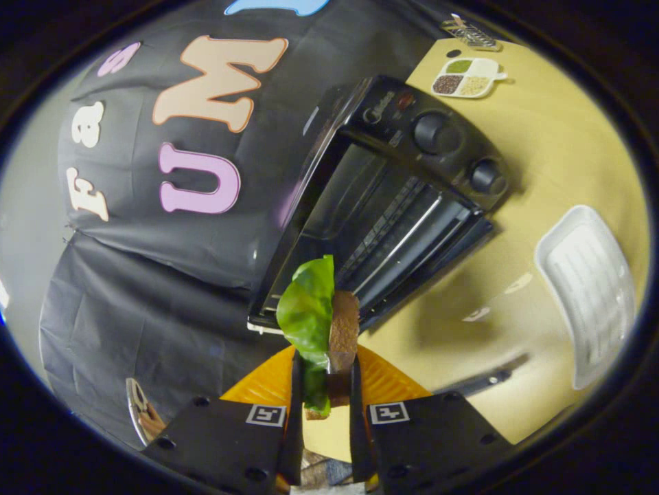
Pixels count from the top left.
Tell me if the lowered door at pixel (431, 254) is nearer to the camera than 0.12 metres.

No.

Need to know if the surface at (405, 370) is further from the camera than the surface at (304, 356).

Yes.

Estimate the distance from the camera to the surface at (147, 174).

0.546 metres.

Guess how far the surface at (446, 216) is from the lens.

0.207 metres.

camera to the surface at (218, 210) distance pls

0.714 metres.

What's the camera's distance to the surface at (245, 278)?

0.928 metres.

